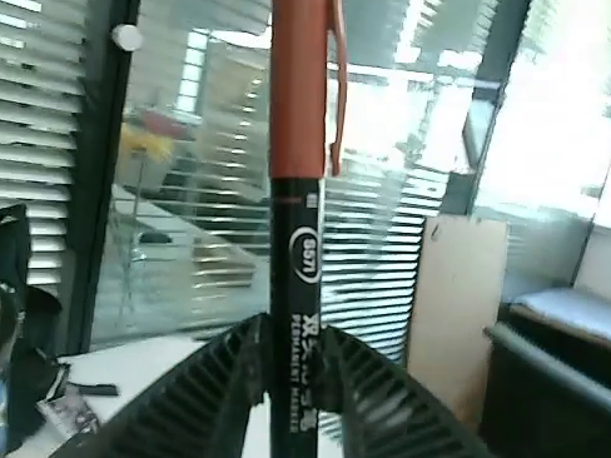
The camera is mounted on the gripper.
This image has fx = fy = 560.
which one closer to camera, point (209, 258) or point (64, 197)? Tell me briefly.
Going with point (64, 197).
which one closer to camera, point (289, 65) or point (152, 372)? Tell me briefly.
Going with point (289, 65).
which one closer to camera, point (397, 239) or point (5, 279)? Tell me briefly.
Going with point (5, 279).
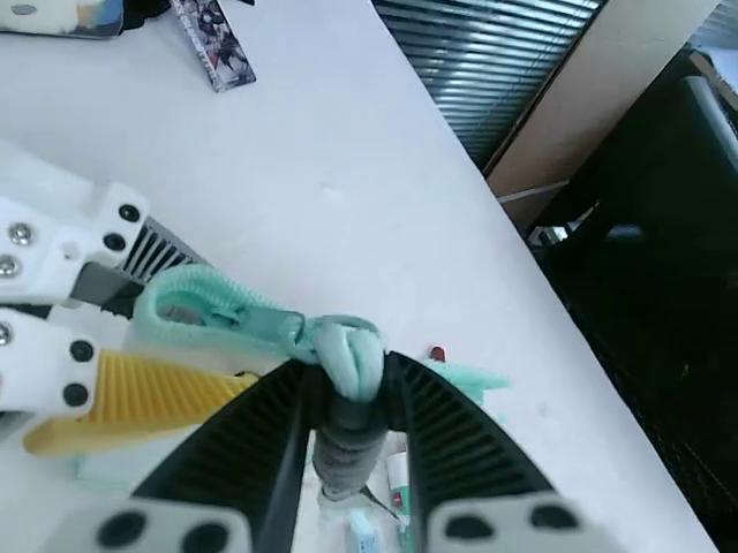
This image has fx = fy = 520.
which one closer to camera, point (353, 65) or point (119, 152)? Tell me briefly.
Going with point (119, 152).
which one closer to camera, point (586, 476) or point (693, 197)? Tell me briefly.
Going with point (586, 476).
which one closer to camera, point (338, 398) or point (290, 173)? Tell me briefly.
Going with point (338, 398).
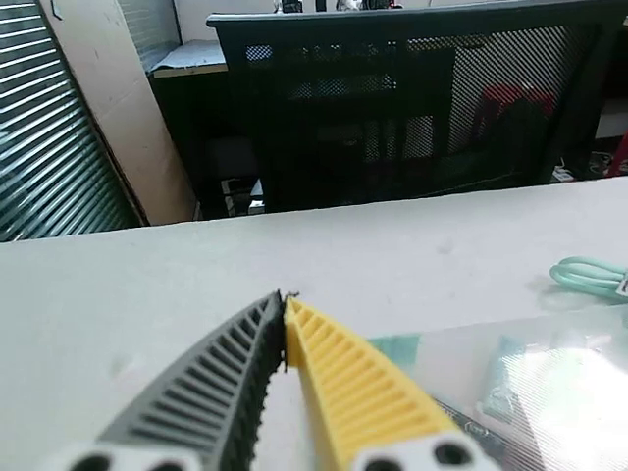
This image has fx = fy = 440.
which one closer to camera, point (280, 223) or point (87, 15)? Tell me briefly.
Going with point (280, 223).
which one closer to camera, point (551, 277) or point (136, 147)? Tell me briefly.
Going with point (551, 277).
which one closer to camera, point (276, 226) or point (533, 264)? Tell me briefly.
Going with point (533, 264).
